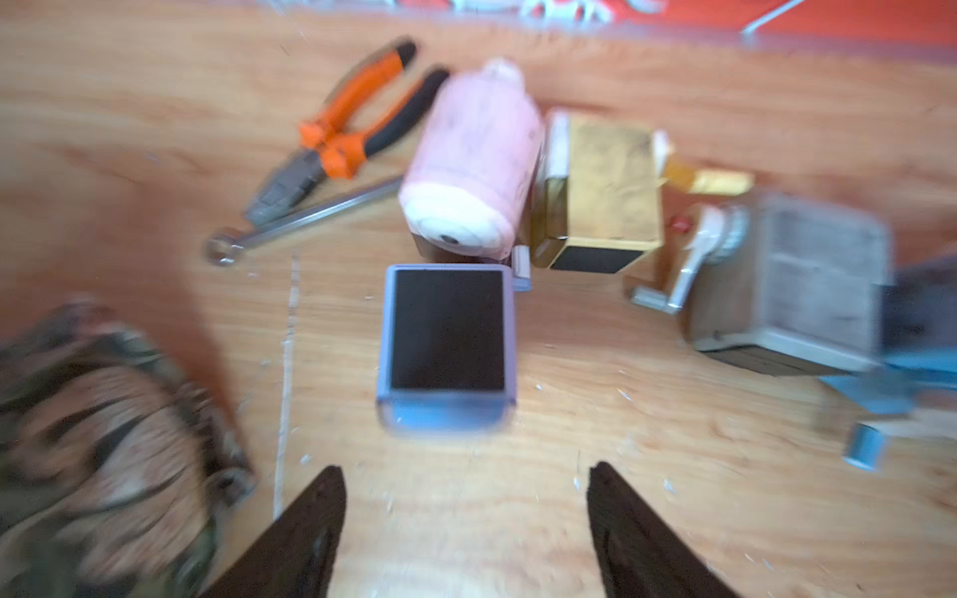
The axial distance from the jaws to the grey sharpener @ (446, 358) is 4.1 cm.
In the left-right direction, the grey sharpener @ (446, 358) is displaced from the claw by 0.9 cm left.
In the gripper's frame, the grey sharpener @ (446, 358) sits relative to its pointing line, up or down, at 1.0 cm up.
